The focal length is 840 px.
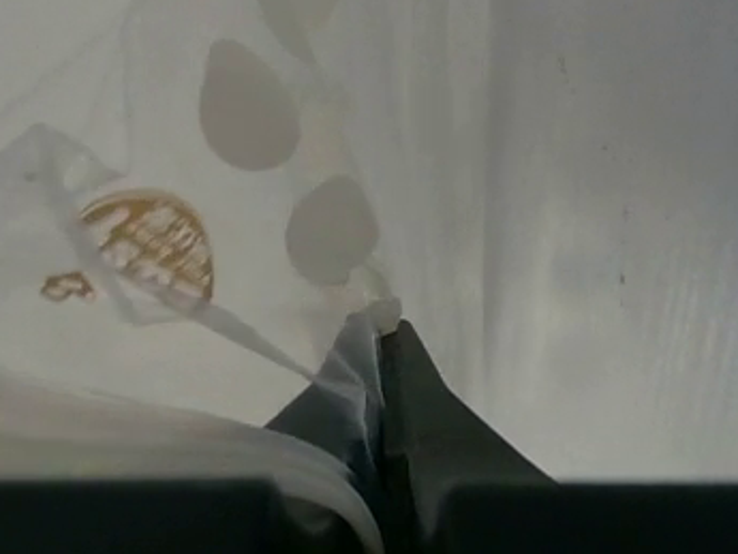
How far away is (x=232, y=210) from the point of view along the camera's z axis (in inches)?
9.87

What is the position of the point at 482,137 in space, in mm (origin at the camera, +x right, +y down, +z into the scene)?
(28, -34, 203)

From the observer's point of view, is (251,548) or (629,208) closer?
(251,548)

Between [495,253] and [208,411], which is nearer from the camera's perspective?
[495,253]

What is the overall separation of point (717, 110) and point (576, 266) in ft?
0.163

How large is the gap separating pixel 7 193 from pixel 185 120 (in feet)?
0.317

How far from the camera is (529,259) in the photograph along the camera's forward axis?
0.208 meters

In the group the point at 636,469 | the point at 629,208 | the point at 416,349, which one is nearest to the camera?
the point at 416,349

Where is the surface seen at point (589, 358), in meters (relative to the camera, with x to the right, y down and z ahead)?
(0.055, 0.020, 0.209)

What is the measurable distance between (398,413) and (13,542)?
0.224 ft

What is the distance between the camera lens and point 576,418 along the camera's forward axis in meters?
0.217

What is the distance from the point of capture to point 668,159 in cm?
18.1

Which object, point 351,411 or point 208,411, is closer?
point 351,411

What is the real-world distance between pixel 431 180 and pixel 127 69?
0.346ft

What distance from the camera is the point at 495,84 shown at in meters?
0.197

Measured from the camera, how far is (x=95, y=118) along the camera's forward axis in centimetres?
26.9

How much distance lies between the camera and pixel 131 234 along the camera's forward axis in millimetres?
278

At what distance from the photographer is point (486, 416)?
0.232m

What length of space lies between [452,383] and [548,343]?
33 mm

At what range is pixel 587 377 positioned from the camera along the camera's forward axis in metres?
0.211

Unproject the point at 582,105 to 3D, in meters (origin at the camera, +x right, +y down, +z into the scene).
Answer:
(0.049, -0.039, 0.187)

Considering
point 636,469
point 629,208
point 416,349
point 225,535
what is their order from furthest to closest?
point 636,469
point 629,208
point 416,349
point 225,535

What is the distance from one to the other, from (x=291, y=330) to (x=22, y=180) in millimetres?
120
